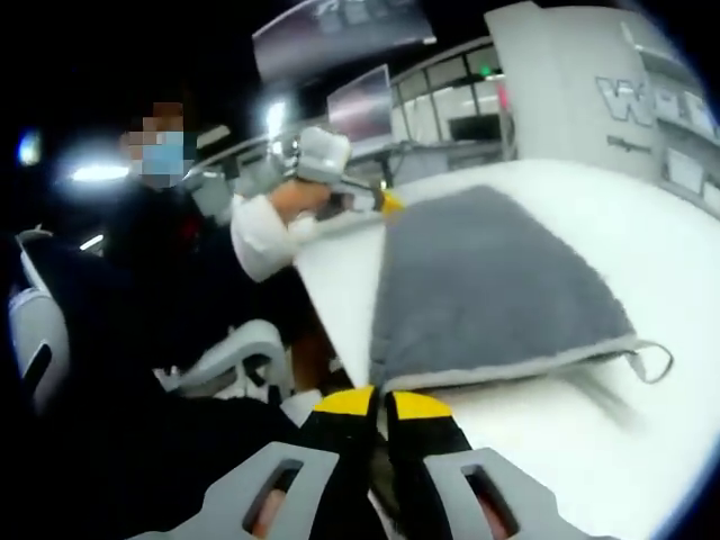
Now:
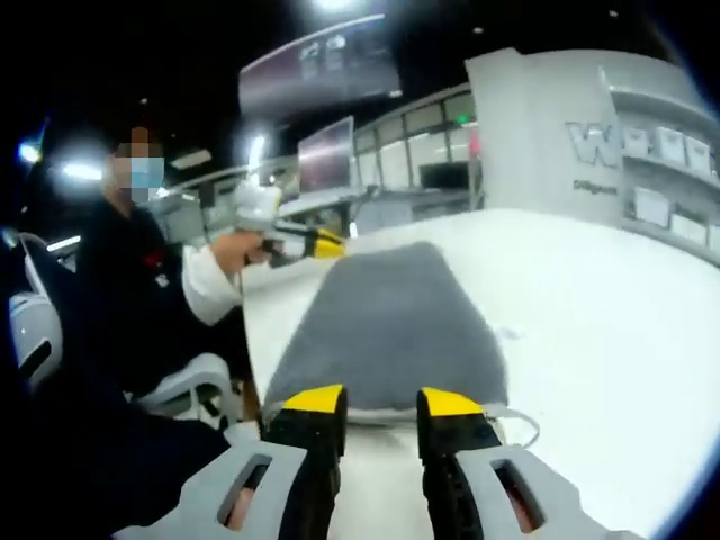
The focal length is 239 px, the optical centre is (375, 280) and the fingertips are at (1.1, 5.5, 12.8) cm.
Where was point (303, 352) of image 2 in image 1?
[398, 301]
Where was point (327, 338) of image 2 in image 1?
[424, 282]
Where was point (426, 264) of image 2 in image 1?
[498, 206]
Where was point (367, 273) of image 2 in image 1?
[438, 218]
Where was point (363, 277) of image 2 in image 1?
[435, 222]
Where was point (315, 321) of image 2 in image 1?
[401, 271]
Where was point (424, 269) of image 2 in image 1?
[497, 210]
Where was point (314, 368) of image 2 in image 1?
[416, 319]
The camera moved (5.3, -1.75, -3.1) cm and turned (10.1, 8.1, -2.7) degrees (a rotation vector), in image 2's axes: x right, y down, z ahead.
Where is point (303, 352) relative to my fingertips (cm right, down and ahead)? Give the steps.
Same point in image 1: (398, 301)
Lens distortion: too large to triangulate
Estimated depth ~ 19.3 cm
Right of the camera ~ -6.3 cm
Down from the camera ~ 6.2 cm
From the fingertips = (right, down, depth) - fingertips = (-6.3, 6.2, 19.3) - (1.1, 5.5, 12.8) = (-7.4, 0.7, 6.5) cm
Between the fingers? no
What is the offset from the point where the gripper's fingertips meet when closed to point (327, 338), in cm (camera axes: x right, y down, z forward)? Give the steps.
Same point in image 1: (424, 282)
Lens distortion: small
Without the rotation = (424, 282) rotated by (-10.1, -8.1, 2.7) degrees = (389, 326)
Shift in x = 389 - 327 = 62 px
Pixels from centre = 389 - 375 = 14 px
Depth = (focal length * move right - pixels from centre * move ahead) / shift = (239 * 5.3 - 14 * (-3.1)) / 62 = (1266.7 - (-43.4)) / 62 = 1310.1 / 62 = 21.1 cm
Right of the camera ~ -4.4 cm
Down from the camera ~ 5.3 cm
From the fingertips = (right, down, depth) - fingertips = (-4.4, 5.3, 21.1) - (1.1, 5.5, 12.8) = (-5.5, -0.2, 8.3) cm
Between the fingers? no
